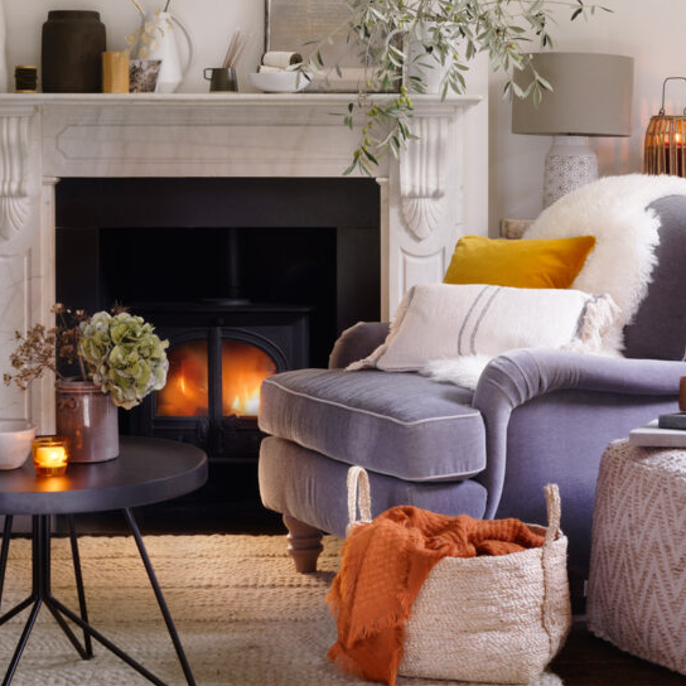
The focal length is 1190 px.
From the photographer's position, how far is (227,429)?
13.4 ft

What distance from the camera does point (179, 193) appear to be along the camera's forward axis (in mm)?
4085

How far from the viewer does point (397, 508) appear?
2409mm

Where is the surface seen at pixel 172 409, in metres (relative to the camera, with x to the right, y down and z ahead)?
(-0.59, 0.23, 4.12)

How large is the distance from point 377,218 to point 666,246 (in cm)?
132

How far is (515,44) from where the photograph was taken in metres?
3.90

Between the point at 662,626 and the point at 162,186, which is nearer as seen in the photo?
the point at 662,626

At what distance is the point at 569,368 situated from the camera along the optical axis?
261cm

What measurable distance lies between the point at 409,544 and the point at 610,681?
49cm

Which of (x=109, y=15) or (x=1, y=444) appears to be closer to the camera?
(x=1, y=444)

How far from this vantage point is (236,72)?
13.2 feet

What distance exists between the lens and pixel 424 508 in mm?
2509

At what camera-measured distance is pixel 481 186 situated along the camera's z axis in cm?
411

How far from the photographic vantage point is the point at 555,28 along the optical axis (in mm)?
4196

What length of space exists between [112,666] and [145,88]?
2.17 meters

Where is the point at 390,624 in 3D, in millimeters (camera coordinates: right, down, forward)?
(88, 523, 2227)

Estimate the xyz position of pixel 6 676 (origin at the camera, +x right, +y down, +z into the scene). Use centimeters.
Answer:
(-58, 57, 206)

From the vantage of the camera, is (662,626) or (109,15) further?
(109,15)

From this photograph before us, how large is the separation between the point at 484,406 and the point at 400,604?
1.74 ft

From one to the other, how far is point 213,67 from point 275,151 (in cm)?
36

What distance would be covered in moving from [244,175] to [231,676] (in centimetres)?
213
